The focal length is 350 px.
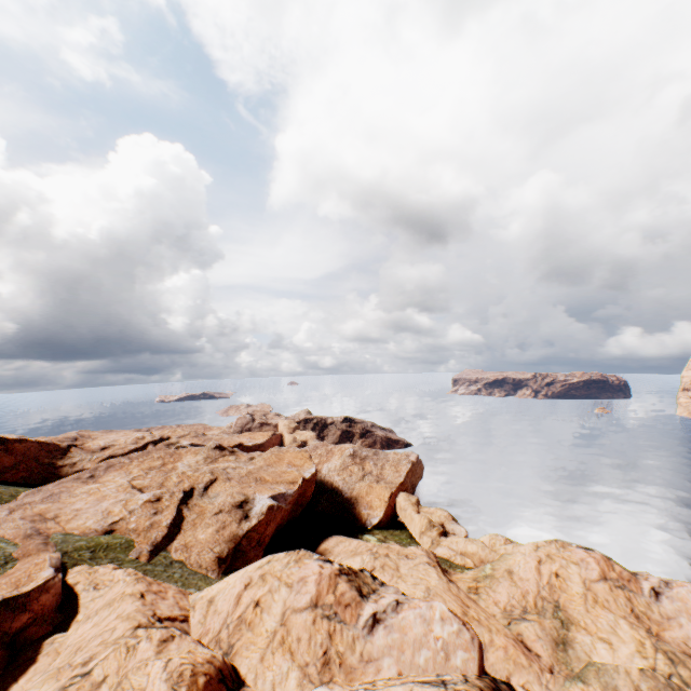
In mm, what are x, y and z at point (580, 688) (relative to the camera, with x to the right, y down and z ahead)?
(14305, 20882, 21047)

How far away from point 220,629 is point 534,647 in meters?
22.3

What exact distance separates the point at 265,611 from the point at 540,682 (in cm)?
1817

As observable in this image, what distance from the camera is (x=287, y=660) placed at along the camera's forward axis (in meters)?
19.0

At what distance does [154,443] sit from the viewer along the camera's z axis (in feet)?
251

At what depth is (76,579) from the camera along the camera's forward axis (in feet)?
86.8

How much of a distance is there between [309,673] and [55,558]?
23.1 meters

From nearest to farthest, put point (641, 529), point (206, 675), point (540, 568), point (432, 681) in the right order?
point (432, 681), point (206, 675), point (540, 568), point (641, 529)

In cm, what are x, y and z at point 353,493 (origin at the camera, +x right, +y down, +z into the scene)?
(141, 2585, 6016)

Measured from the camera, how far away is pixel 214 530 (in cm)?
3572

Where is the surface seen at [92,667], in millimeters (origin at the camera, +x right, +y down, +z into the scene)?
(-12504, 15916, 17062)

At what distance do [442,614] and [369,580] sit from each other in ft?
18.3

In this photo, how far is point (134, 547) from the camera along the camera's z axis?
33469 millimetres

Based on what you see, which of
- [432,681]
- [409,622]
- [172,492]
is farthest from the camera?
[172,492]

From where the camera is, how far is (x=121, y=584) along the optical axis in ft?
79.3

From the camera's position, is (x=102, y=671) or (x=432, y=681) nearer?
(x=432, y=681)

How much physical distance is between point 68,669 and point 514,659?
26398 mm

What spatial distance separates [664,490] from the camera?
2694 inches

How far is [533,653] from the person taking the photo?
80.9ft

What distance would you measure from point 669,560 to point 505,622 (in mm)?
36004

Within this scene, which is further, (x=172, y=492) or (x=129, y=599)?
(x=172, y=492)

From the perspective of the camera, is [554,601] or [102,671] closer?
[102,671]

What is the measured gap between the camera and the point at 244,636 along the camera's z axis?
20406 mm
